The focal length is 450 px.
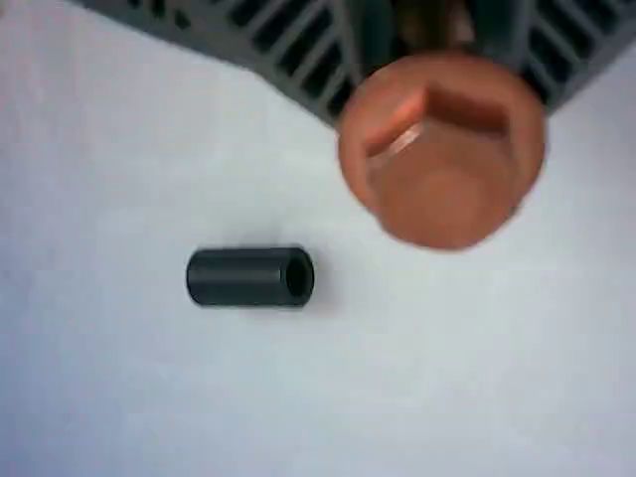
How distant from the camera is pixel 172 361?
9.02 inches

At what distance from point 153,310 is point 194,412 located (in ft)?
0.183

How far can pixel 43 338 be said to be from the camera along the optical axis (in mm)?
214

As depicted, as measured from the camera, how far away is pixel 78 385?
213 mm

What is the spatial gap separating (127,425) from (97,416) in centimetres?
1.4

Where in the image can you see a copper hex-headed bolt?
[442, 150]

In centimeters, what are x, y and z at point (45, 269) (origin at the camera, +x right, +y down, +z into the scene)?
(-13.5, 1.6, 22.3)

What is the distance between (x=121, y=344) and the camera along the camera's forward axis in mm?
224

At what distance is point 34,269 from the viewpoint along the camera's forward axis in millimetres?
222

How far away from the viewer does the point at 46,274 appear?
0.222 m

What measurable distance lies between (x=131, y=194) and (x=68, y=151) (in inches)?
1.57

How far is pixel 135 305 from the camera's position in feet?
0.759

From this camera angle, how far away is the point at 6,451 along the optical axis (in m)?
0.196

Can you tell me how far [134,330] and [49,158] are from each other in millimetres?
103

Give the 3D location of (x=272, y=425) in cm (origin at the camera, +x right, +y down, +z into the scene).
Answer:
(-2.3, 9.8, 23.5)
